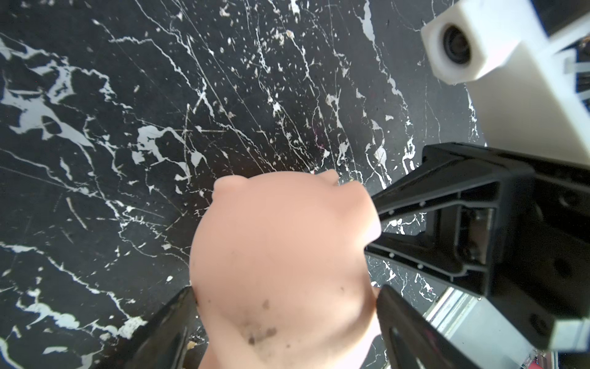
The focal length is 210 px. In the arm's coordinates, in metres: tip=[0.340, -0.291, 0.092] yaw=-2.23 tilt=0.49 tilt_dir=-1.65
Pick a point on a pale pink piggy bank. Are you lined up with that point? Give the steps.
Pale pink piggy bank: pixel (281, 249)
Spot straight below the gripper: (288, 297)
Error right in the picture ~ -0.005 m
Error up in the picture ~ 0.026 m
Picture right, in the arm's axes = (cos(yaw), sin(yaw)) = (cos(-2.23), sin(-2.23)) = (-0.612, -0.790)
Picture up, in the arm's axes = (-sin(yaw), cos(yaw)) = (0.790, -0.612)
Move = error right * picture right + error up * picture up = -0.005 * (-0.612, -0.790) + 0.026 * (0.790, -0.612) = (0.024, -0.012) m
New position = tip + move = (0.340, -0.291) + (0.024, -0.012) = (0.364, -0.303) m
Distance to move = sqrt(0.024**2 + (-0.012)**2) = 0.027 m
Lined up (within 0.02 m)? 0.027 >= 0.02, so no
